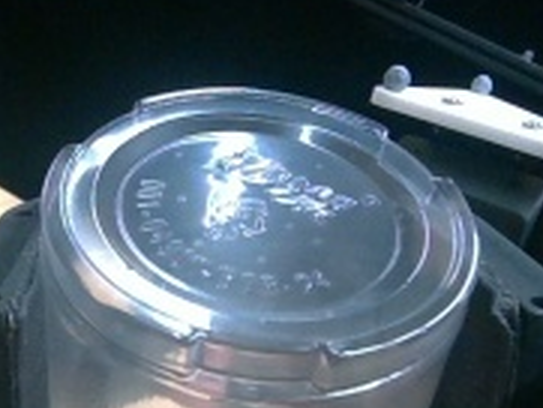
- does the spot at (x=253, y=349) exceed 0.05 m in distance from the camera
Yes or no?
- yes
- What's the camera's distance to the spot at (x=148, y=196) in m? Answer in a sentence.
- From the viewpoint of this photo, the spot at (x=148, y=196) is 0.084 m away.
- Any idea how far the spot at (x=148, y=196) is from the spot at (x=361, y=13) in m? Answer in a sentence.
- Measured point to point, the spot at (x=148, y=196) and the spot at (x=361, y=13) are 1.056 m apart.
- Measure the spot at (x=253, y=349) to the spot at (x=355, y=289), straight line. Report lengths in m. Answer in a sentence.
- The 3D distance between the spot at (x=253, y=349) and the spot at (x=355, y=289) comes to 0.016 m.
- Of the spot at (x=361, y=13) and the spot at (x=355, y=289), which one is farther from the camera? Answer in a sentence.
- Checking the spot at (x=355, y=289) against the spot at (x=361, y=13), the farther from the camera turns out to be the spot at (x=361, y=13).
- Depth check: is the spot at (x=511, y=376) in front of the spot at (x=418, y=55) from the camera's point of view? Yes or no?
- yes
